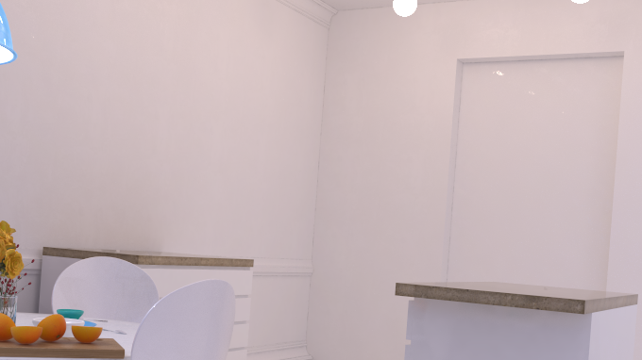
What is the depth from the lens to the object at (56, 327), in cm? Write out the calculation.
Edge pixels: (32, 320), (82, 324)
Real size across the view ≈ 14.6 cm
Size in pixels = sqrt((82 - 32)^2 + (324 - 320)^2) = 50 px
Focal length ≈ 840 px
Depth = focal length * real size / size in pixels = 840 * 14.6 / 50 = 245.3 cm
